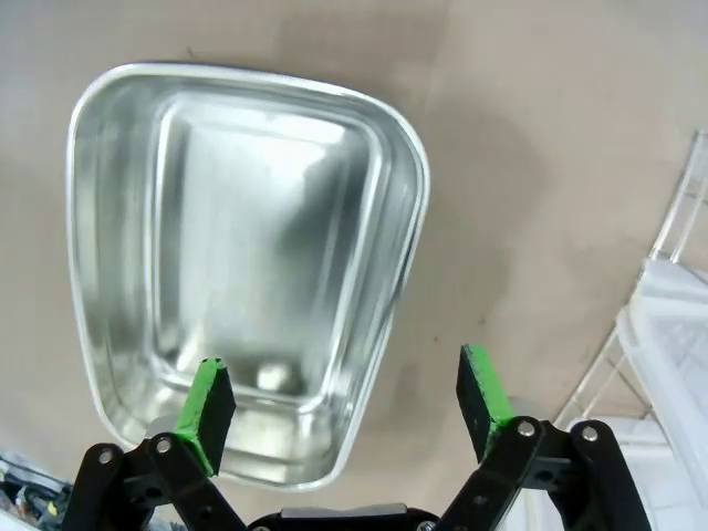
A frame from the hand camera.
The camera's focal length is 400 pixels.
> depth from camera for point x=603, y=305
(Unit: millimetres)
About 204 mm.
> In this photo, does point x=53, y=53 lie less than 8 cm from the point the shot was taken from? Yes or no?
No.
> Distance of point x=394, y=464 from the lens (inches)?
About 9.6 in.
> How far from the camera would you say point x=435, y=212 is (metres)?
About 0.184 m.
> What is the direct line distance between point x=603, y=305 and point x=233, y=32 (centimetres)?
About 24.2 cm.
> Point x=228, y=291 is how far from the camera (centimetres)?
About 19.7 cm.
